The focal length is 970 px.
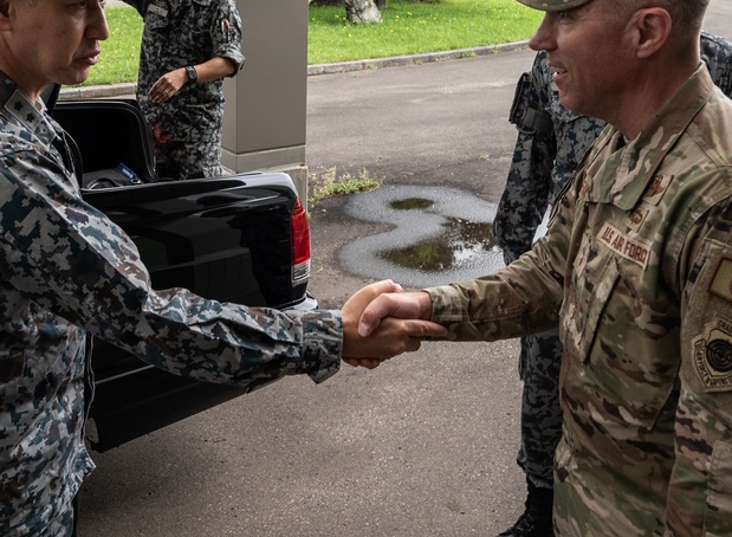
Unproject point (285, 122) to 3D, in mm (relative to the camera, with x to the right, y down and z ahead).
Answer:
(-599, -1089, 7207)

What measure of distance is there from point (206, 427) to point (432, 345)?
1605 mm

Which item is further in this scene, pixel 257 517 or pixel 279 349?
pixel 257 517

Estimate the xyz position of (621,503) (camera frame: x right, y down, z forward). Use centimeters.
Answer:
(51, 47, 198)

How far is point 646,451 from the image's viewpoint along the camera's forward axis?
1.91 m

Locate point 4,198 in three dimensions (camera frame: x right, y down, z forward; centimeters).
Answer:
(-68, -13, 181)

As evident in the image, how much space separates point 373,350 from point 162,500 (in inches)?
78.7

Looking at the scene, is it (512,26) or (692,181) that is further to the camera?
(512,26)

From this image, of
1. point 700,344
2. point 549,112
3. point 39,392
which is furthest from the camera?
point 549,112

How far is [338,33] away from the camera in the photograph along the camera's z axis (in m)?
18.0

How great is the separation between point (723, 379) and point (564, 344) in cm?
53

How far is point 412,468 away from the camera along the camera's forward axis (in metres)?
4.32

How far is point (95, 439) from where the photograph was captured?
366 cm

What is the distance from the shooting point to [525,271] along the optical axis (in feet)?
8.06

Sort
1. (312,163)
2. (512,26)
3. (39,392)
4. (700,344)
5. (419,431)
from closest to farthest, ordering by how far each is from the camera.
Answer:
1. (700,344)
2. (39,392)
3. (419,431)
4. (312,163)
5. (512,26)

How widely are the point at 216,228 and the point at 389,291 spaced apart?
1308 millimetres

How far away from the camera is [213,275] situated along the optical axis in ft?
12.1

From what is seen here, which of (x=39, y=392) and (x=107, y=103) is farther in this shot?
(x=107, y=103)

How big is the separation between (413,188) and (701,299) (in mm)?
6962

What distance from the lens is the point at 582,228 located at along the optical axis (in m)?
2.15

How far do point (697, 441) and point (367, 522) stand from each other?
7.99ft

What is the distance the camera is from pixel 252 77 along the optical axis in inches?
273

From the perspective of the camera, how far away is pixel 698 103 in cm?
188
